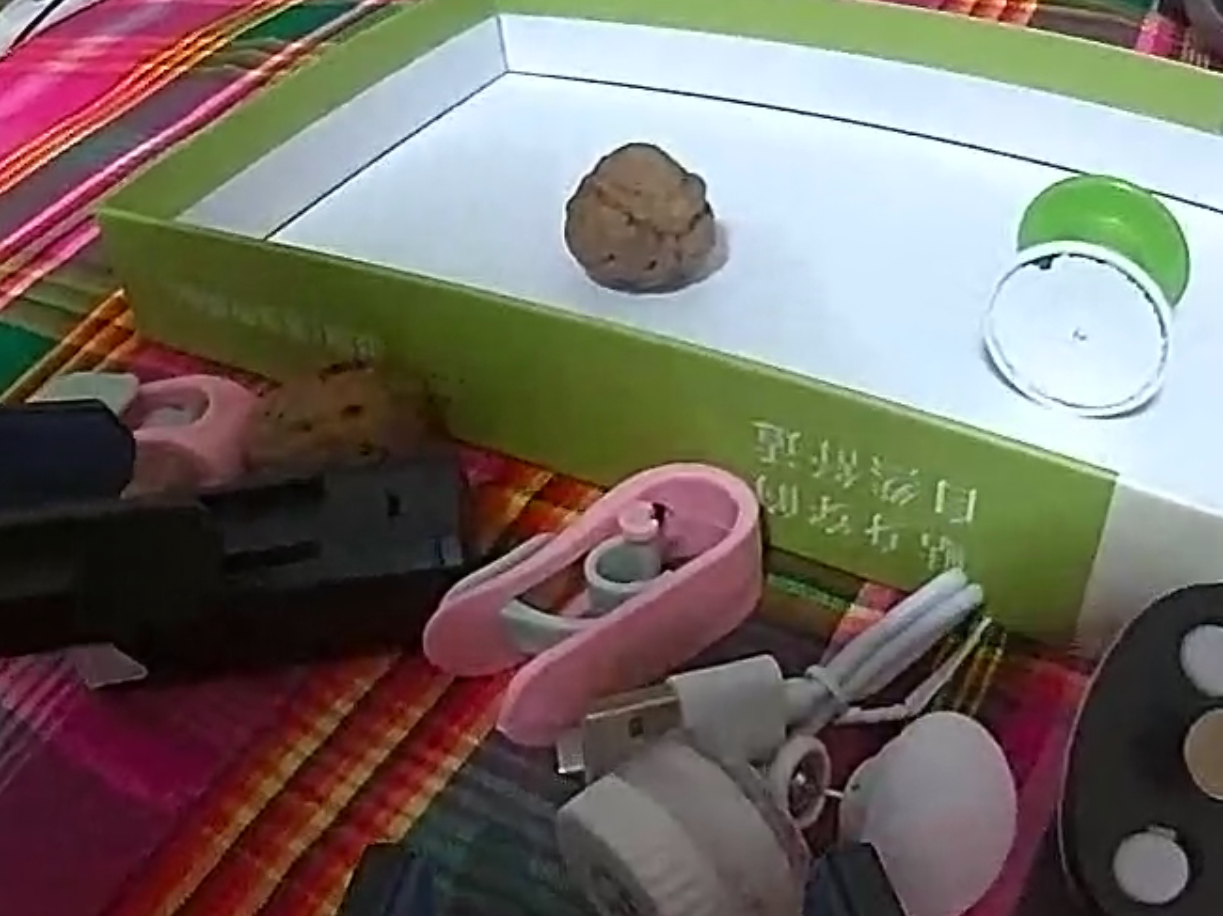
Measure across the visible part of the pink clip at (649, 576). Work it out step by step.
Real size ≈ 4.4 cm
Edges: (493, 672), (758, 510)
Size in pixels = √((758 − 493)² + (672 − 510)²) = 311 px
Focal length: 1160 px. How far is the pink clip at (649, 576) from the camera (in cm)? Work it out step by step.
Distance = focal length × real size / size in pixels = 1160 × 4.4 / 311 = 16.4 cm
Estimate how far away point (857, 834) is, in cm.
12.8
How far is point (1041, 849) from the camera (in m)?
0.139
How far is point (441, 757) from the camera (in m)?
0.161
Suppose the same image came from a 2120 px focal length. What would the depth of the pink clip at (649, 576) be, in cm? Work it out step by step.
Distance = focal length × real size / size in pixels = 2120 × 4.4 / 311 = 30.0 cm
